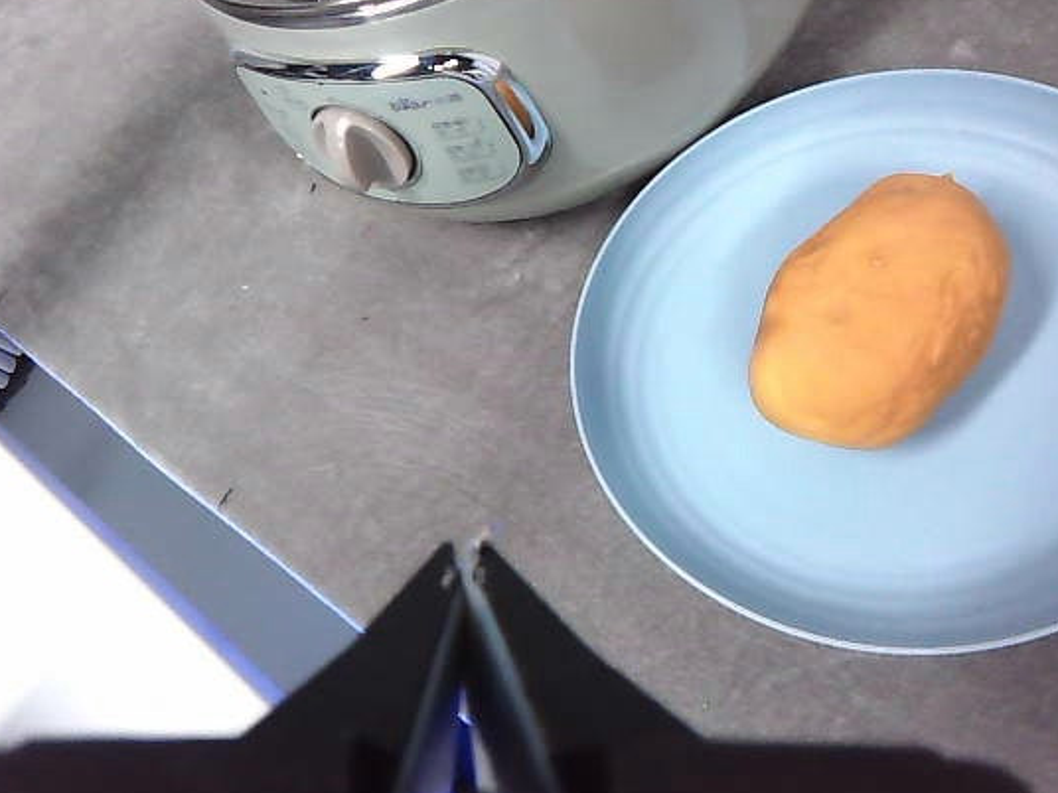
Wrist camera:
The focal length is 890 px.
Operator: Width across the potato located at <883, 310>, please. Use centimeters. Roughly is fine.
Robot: Around 6 cm across.
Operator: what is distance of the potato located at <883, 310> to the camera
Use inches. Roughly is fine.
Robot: Around 10 in.
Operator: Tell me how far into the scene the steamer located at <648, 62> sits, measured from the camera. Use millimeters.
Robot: Depth: 299 mm.
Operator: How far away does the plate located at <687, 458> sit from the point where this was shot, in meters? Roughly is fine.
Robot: Approximately 0.31 m.
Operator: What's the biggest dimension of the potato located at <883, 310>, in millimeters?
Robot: I make the potato located at <883, 310> about 89 mm.
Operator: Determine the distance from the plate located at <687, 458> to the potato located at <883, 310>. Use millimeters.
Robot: The distance is about 87 mm.
